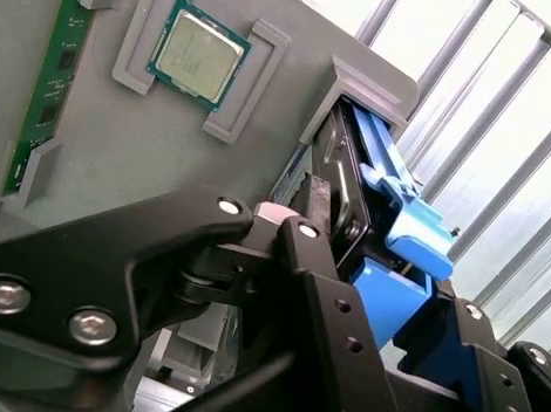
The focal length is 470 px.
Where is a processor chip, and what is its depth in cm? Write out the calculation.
Pixel: (198, 56)
Edges: (163, 33), (234, 76)
Apparent span = sqrt((234 - 163)^2 + (76 - 33)^2) = 83 px
Actual span ≈ 3.6 cm
Distance = focal length * actual span / apparent span = 470 * 3.6 / 83 = 20.4 cm
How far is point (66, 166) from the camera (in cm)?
25.3
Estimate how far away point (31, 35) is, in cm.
21.9
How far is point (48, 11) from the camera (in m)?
0.214
